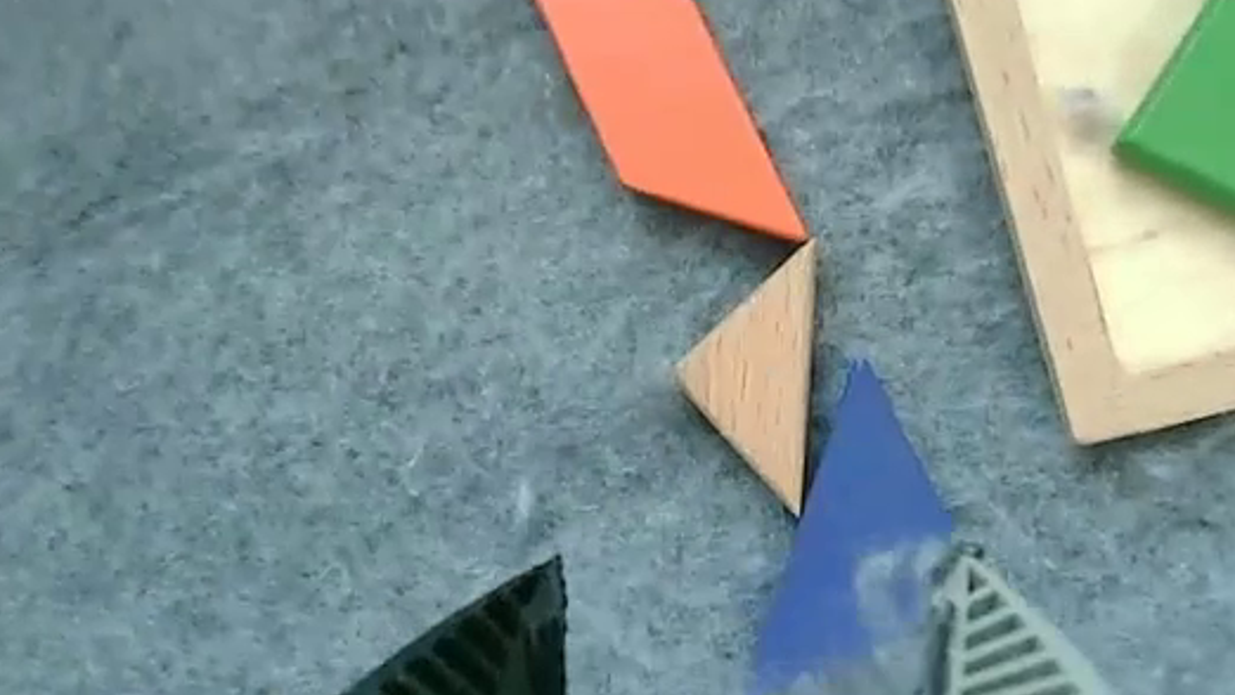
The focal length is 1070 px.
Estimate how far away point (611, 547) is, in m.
0.205
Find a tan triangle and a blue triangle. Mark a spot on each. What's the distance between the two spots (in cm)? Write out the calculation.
Tan triangle: pixel (744, 372), depth ≈ 18.7 cm
Blue triangle: pixel (876, 521), depth ≈ 18.3 cm
Gap across the image ≈ 3.4 cm
Depth gap = 18.7 − 18.3 = 0.4 cm
Total distance = √(gap across the image² + depth gap²) = √(3.4² + 0.4²) = 3.4 cm
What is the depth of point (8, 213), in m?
0.239
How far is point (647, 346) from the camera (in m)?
0.202
